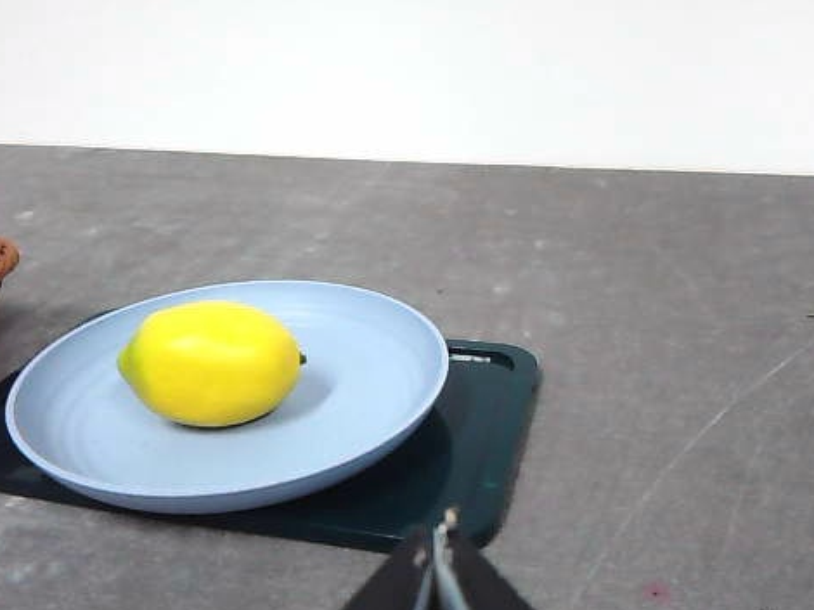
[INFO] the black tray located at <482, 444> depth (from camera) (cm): 35.5
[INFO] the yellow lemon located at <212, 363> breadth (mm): 79
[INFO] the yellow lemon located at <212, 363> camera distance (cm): 33.4
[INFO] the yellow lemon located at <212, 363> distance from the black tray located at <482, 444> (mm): 124
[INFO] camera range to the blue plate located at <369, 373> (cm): 39.5
